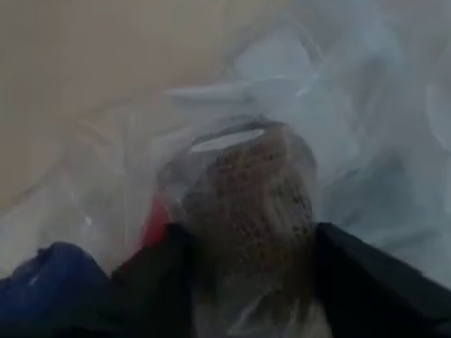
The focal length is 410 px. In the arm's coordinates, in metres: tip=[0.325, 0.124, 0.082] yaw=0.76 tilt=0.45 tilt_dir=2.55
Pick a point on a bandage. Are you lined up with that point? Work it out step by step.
Bandage: pixel (249, 202)
Spot straight below the gripper: (255, 240)
Gap right in the image ≈ -0.001 m
Gap up in the image ≈ 0.011 m
Image right, in the arm's axes = (cos(yaw), sin(yaw)) = (cos(0.76), sin(0.76)) = (0.725, 0.689)
Image up, in the arm's axes = (-sin(yaw), cos(yaw)) = (-0.689, 0.725)
Move = gap right · image right + gap up · image up = -0.001 · (0.725, 0.689) + 0.011 · (-0.689, 0.725) = (-0.008, 0.007) m
New position = tip + move = (0.325, 0.124) + (-0.008, 0.007) = (0.317, 0.131) m
Length of the move = √((-0.008)² + 0.007²) = 0.011 m
Lined up (within 0.02 m)? 0.011 < 0.02, so yes
